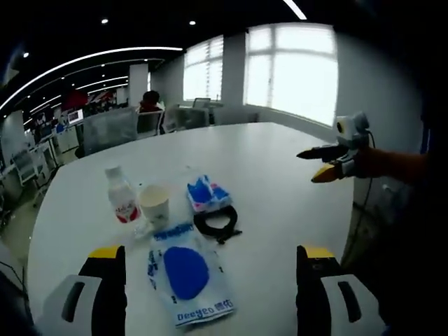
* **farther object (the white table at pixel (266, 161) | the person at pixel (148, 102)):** The person
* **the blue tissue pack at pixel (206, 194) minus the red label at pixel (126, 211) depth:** 16.0 centimetres
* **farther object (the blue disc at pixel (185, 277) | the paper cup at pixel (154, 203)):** The paper cup
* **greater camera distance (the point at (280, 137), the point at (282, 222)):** The point at (280, 137)
